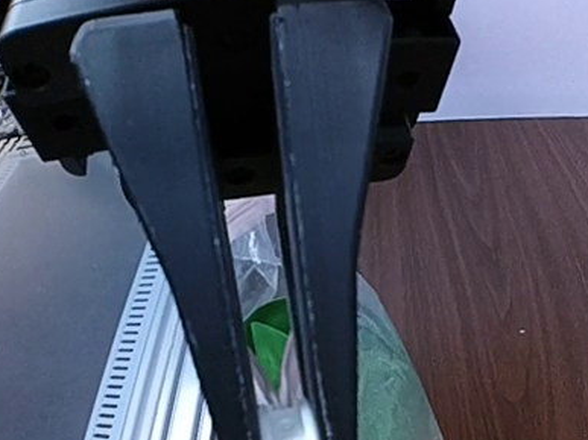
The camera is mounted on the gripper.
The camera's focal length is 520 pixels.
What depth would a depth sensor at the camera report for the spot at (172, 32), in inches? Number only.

3.0

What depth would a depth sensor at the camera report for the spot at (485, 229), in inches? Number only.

21.8

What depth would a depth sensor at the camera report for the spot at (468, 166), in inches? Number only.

25.0

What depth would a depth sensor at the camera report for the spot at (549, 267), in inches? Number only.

19.6

